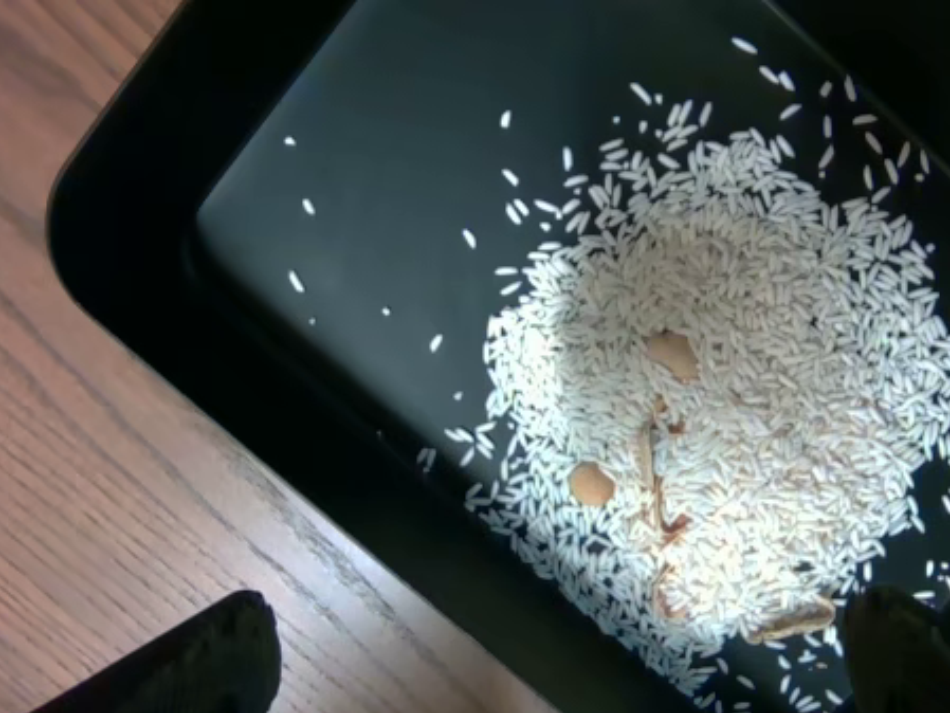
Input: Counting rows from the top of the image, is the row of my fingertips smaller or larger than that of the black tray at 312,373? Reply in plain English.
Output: The row number is larger for the fingertips.
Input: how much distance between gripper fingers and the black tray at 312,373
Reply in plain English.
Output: The black tray at 312,373 lies roughly 13.8 cm from the fingertips.
